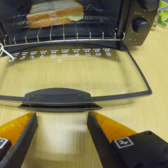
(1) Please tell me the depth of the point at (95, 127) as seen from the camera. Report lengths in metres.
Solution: Looks like 0.119 m.
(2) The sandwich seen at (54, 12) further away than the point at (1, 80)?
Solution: Nope
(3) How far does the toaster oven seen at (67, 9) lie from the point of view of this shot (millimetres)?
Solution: Roughly 155 mm.
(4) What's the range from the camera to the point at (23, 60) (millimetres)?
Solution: Around 217 mm.
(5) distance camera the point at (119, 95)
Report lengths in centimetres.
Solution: I'd say 14.8 cm.
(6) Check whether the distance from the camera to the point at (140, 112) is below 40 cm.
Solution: Yep
